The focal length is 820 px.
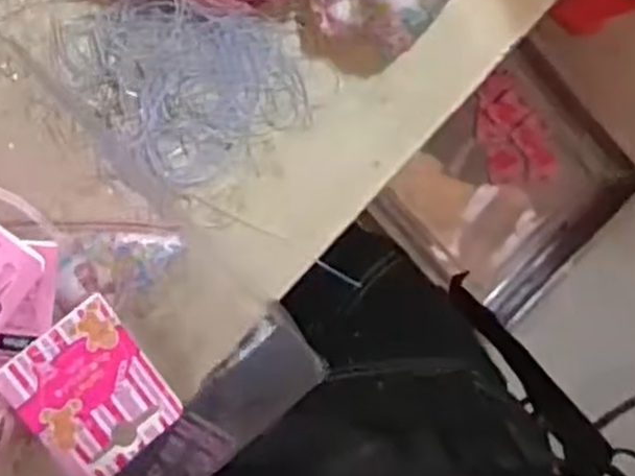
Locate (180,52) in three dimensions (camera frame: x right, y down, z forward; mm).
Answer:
(-64, -87, 374)

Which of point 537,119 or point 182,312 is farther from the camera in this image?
point 537,119

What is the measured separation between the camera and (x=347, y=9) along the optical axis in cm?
36.7

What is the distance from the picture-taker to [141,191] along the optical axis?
0.382 m

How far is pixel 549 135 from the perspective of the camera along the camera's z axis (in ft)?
4.025

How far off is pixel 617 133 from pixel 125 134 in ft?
3.240

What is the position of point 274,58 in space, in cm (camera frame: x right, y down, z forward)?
(-2.1, -8.7, 39.3)

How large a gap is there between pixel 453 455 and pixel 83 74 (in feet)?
0.869

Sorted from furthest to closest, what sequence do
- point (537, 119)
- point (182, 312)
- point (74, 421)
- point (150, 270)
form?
point (537, 119) → point (182, 312) → point (150, 270) → point (74, 421)

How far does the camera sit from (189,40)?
0.374m

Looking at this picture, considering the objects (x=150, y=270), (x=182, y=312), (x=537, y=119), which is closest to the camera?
(x=150, y=270)

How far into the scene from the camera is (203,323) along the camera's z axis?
0.405 meters

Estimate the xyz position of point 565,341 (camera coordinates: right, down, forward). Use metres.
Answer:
(0.341, 0.139, 1.274)

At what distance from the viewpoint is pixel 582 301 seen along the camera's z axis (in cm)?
127.2

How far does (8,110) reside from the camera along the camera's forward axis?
1.184ft

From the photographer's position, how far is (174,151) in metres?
0.385

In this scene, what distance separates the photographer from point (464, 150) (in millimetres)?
1220

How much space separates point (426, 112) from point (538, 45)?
818mm

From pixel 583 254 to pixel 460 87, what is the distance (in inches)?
35.09

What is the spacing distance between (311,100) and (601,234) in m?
0.943

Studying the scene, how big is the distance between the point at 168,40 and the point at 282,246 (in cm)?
11.7

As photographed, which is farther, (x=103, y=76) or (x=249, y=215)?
(x=249, y=215)
